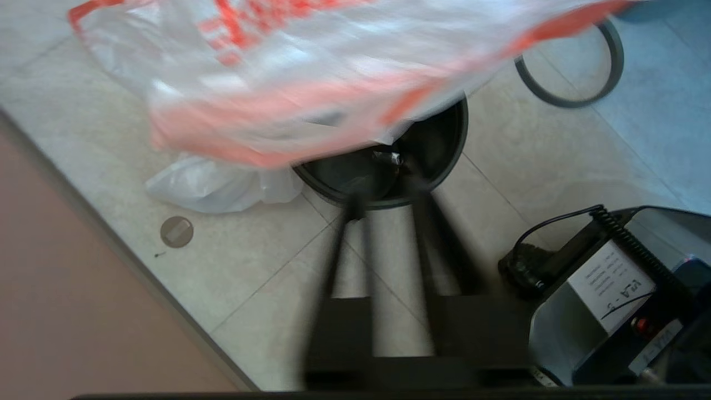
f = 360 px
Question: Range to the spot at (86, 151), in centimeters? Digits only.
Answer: 69.3

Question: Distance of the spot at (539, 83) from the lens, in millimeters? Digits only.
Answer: 792

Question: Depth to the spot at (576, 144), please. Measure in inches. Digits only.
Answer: 30.6

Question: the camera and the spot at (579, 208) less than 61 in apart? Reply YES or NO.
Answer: YES

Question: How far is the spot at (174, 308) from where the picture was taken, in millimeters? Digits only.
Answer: 609

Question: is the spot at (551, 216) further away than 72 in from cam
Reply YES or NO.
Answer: NO

